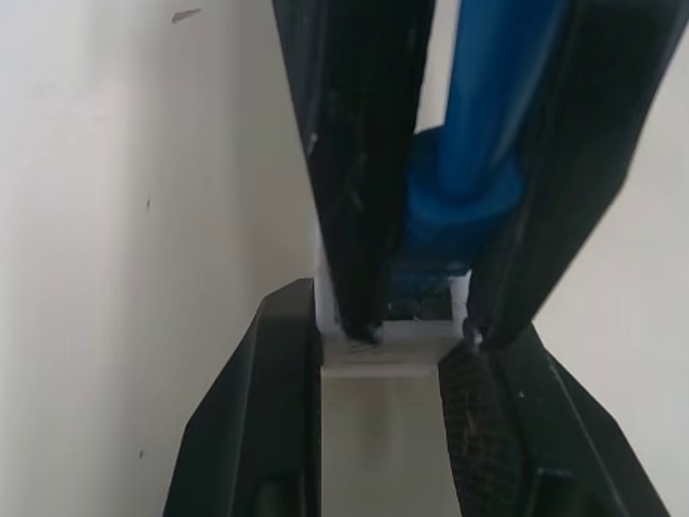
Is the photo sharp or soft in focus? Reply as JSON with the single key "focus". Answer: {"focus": "soft"}
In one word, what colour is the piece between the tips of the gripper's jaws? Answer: White
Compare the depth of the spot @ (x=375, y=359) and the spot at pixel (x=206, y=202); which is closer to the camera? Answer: spot @ (x=375, y=359)
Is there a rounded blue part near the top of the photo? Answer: Yes, there is a rounded blue part near the top.
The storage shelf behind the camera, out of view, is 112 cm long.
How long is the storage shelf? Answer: 112 cm long
